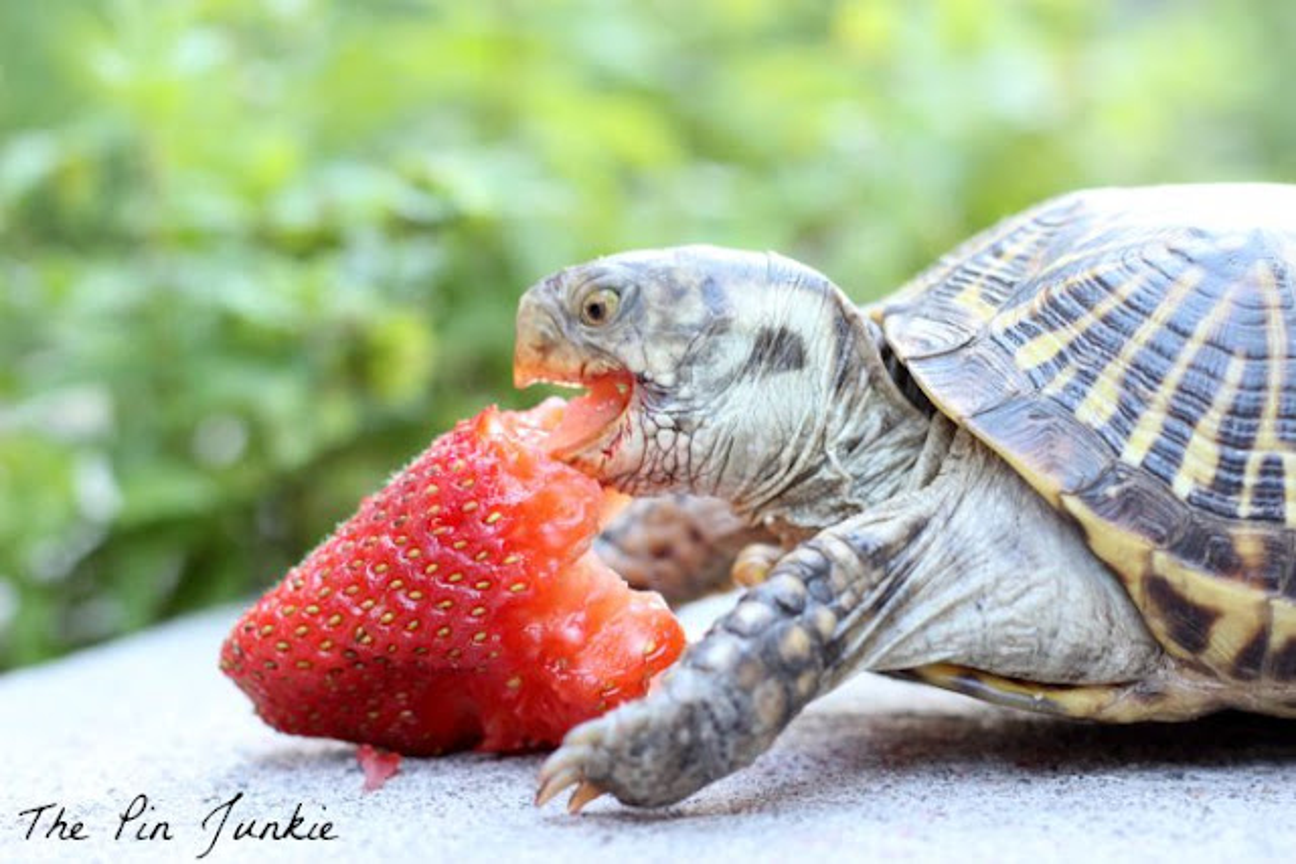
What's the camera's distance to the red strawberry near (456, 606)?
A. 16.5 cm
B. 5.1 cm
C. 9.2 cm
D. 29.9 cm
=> A
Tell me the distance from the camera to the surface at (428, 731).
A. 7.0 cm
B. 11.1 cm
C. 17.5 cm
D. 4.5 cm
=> C
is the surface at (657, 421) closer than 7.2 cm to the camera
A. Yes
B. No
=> B
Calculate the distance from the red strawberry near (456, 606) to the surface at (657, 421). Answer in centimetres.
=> 2.2 cm
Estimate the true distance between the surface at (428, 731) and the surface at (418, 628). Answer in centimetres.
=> 1.3 cm
